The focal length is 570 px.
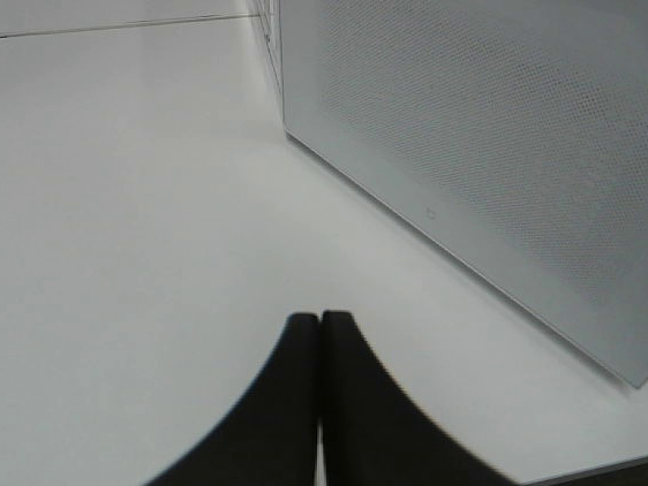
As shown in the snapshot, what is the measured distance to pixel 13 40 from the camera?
0.618 metres

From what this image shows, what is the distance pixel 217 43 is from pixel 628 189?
0.471 metres

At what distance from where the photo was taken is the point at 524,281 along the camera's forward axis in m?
0.399

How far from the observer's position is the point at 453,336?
0.402 metres

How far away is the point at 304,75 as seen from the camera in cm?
45.5

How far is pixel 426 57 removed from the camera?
34.9 centimetres

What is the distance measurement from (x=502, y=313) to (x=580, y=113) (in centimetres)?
17.0

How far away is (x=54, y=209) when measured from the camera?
46.9 cm

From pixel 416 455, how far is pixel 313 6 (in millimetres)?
388

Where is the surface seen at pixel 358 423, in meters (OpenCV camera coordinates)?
(0.005, 0.024, 0.079)

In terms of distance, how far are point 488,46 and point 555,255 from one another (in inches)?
5.36

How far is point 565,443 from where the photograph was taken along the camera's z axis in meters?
0.360

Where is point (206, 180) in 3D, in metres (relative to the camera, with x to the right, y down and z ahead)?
(-0.102, -0.055, 0.493)

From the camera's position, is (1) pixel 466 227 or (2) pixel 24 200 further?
(2) pixel 24 200

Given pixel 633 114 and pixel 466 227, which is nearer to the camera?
pixel 633 114

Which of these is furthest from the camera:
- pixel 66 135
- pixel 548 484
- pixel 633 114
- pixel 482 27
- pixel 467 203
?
pixel 66 135

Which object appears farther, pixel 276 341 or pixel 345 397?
pixel 276 341

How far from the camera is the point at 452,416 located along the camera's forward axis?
0.368m

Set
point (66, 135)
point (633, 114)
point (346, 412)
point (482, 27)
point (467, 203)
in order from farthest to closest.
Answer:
point (66, 135), point (467, 203), point (482, 27), point (633, 114), point (346, 412)

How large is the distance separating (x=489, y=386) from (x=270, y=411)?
0.329 meters

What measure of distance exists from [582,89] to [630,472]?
0.229 meters

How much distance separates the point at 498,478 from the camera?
6.6 cm

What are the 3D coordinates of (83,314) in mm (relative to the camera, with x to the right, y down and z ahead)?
(-170, 51, 408)
